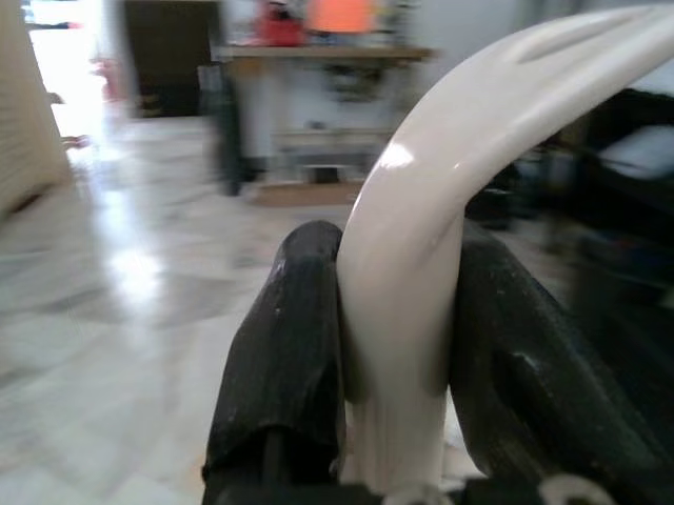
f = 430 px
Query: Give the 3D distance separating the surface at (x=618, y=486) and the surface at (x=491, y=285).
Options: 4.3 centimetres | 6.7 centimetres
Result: 4.3 centimetres
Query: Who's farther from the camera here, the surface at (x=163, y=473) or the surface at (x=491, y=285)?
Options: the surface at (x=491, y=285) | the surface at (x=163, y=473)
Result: the surface at (x=163, y=473)
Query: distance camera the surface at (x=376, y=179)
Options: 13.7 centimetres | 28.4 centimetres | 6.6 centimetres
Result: 6.6 centimetres
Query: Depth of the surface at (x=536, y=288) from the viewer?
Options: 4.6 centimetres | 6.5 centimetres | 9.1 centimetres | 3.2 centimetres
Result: 6.5 centimetres
